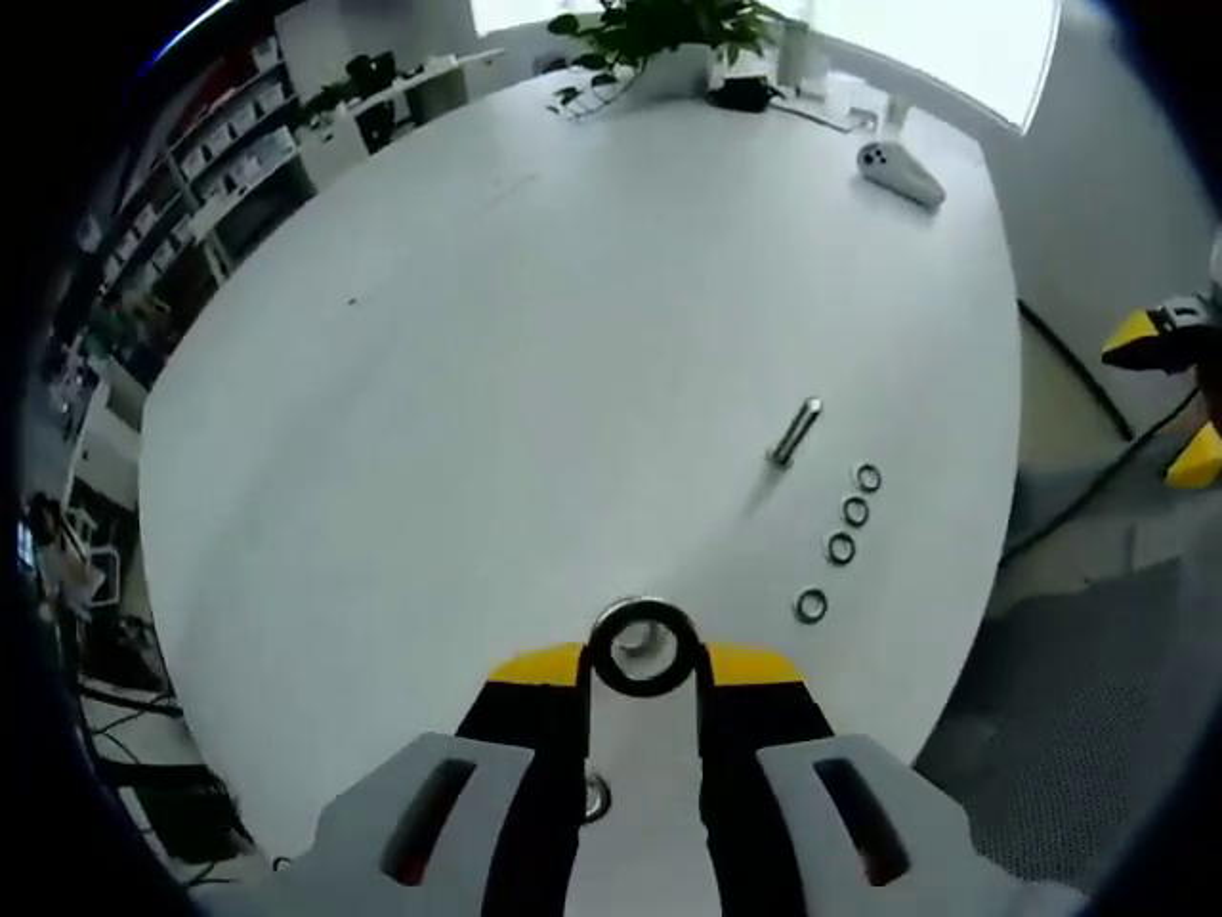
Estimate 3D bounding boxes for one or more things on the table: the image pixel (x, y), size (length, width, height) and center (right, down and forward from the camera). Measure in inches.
- metal bolt: [781, 453]; [0.5, 0.3, 2.4]; [3.6, -0.4, 7.7] in

